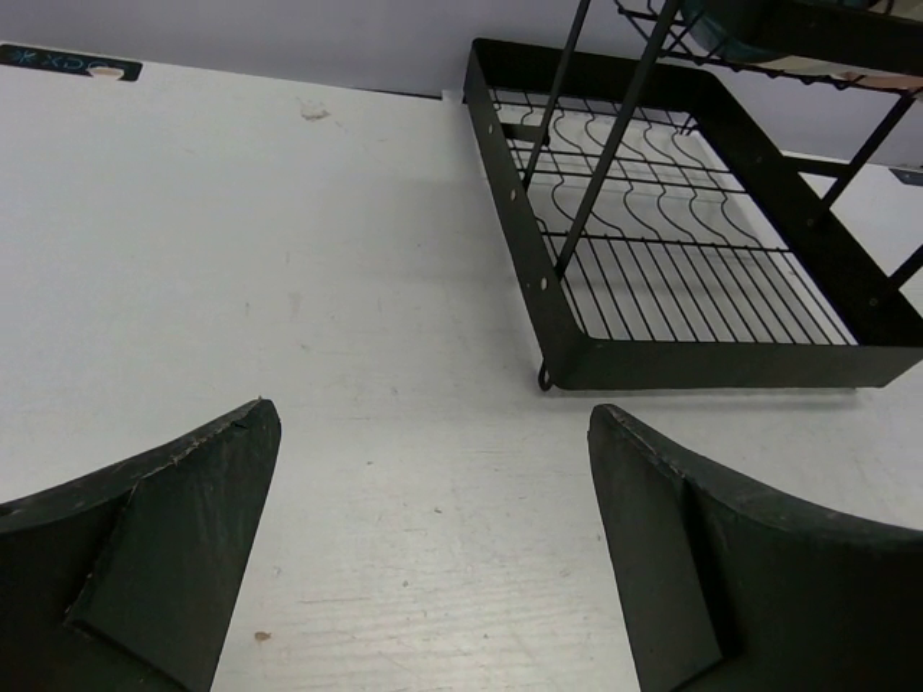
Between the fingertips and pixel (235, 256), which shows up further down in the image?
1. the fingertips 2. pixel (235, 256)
1. the fingertips
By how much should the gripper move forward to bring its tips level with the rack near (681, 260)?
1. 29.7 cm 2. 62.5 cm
1. 29.7 cm
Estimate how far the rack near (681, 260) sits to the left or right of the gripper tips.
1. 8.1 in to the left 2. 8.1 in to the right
2. 8.1 in to the right
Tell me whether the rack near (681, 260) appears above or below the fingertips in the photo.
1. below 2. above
2. above
